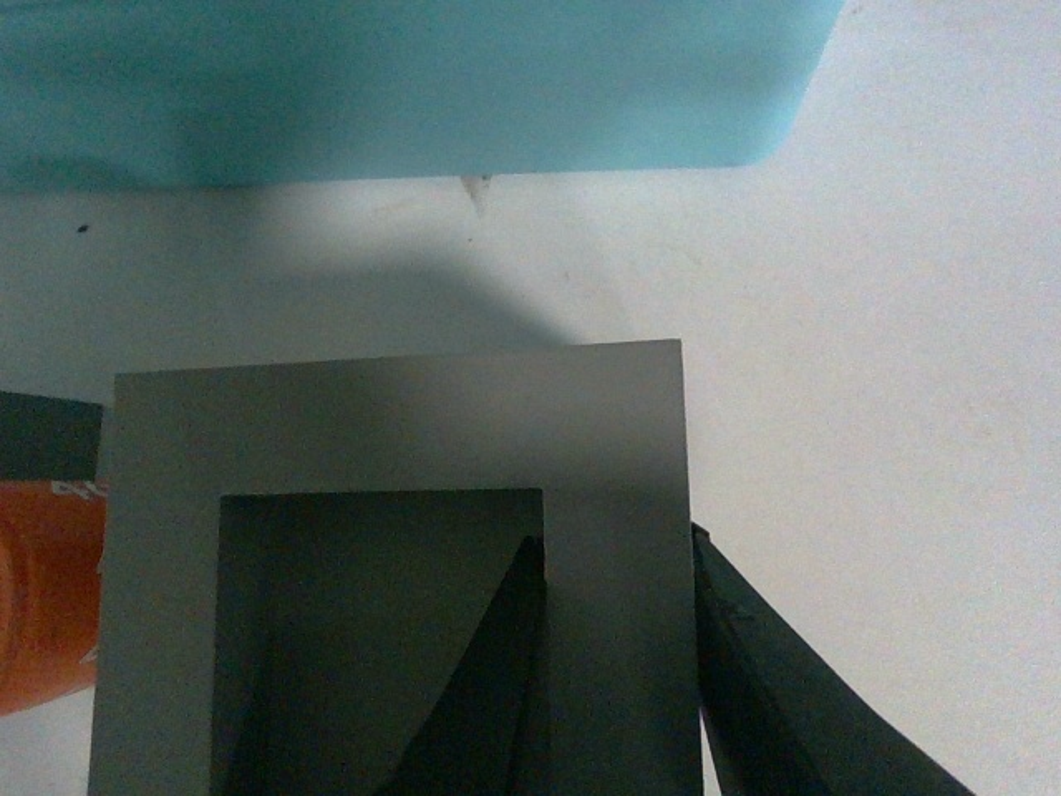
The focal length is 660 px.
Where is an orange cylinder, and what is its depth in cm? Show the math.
Pixel: (53, 521)
Opposite edges: (53, 481), (53, 698)
Size in pixels = 698 - 481 = 217 px
True size: about 4.2 cm
Distance from the camera = focal length * true size / size in pixels = 660 * 4.2 / 217 = 12.8 cm
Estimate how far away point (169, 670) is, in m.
0.092
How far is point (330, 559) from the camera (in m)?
0.108
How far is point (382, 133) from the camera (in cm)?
16.5
